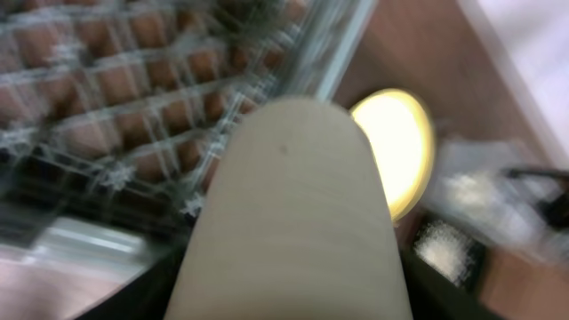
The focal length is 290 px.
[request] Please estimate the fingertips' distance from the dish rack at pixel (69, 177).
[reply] About 0.226 m from the dish rack.
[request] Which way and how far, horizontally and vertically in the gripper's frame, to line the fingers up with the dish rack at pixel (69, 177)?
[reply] Move 0.178 m left and 0.043 m down.
